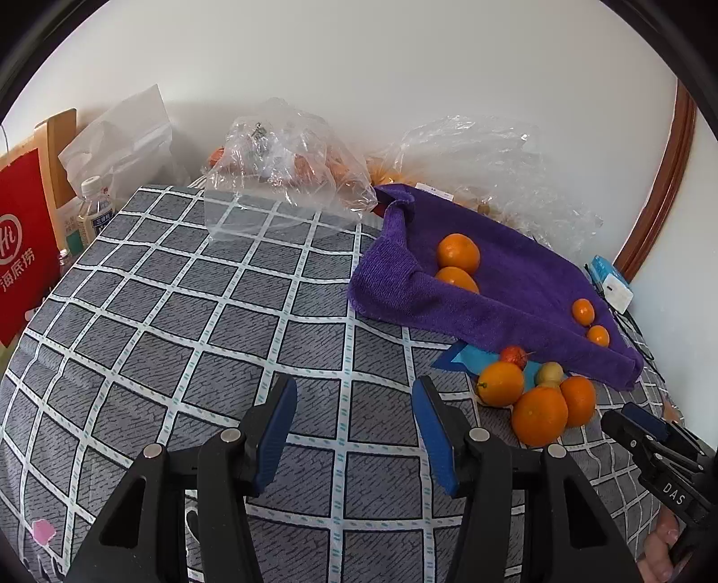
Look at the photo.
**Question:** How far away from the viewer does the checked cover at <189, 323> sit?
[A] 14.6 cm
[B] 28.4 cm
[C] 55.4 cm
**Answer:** A

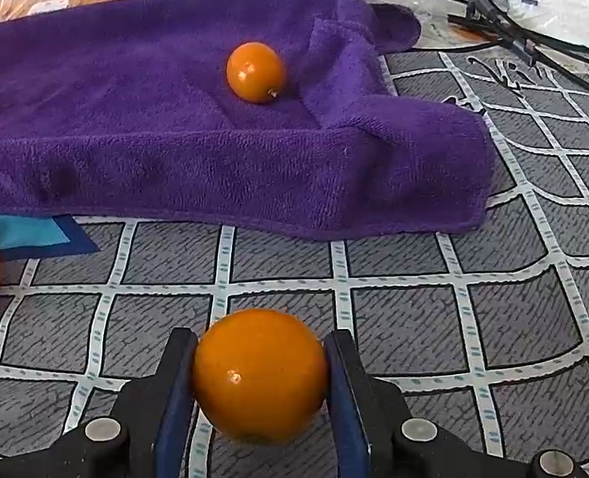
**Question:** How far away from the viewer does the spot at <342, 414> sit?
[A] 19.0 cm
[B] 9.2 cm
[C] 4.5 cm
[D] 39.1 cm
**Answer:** B

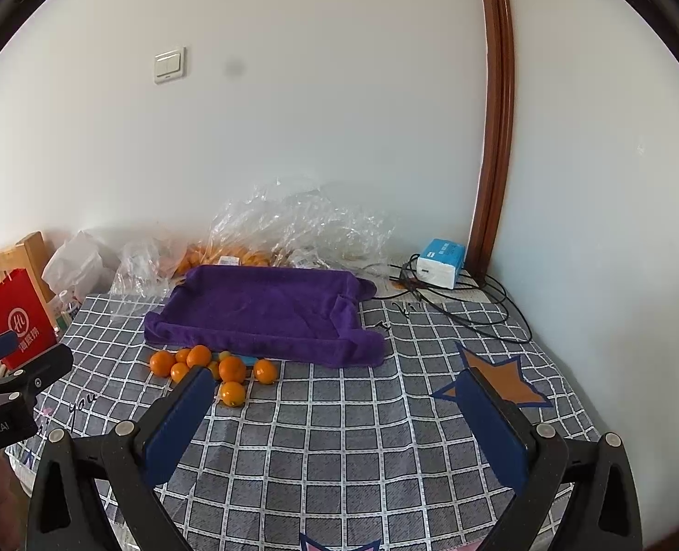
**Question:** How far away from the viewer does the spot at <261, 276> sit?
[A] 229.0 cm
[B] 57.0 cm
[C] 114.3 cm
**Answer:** B

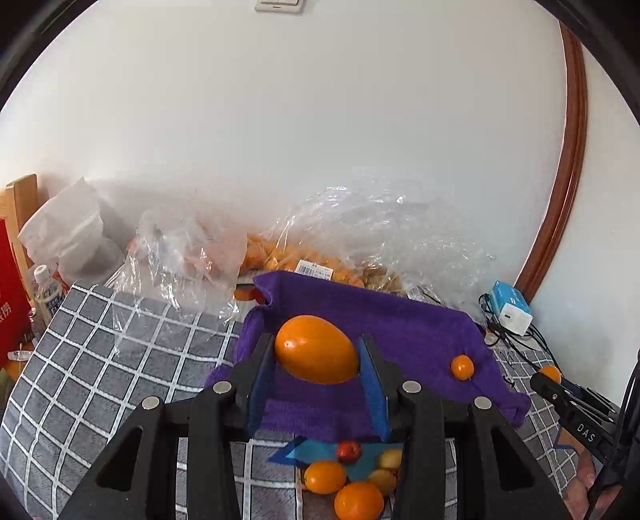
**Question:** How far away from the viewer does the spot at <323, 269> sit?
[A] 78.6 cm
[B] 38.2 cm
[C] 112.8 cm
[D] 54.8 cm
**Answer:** B

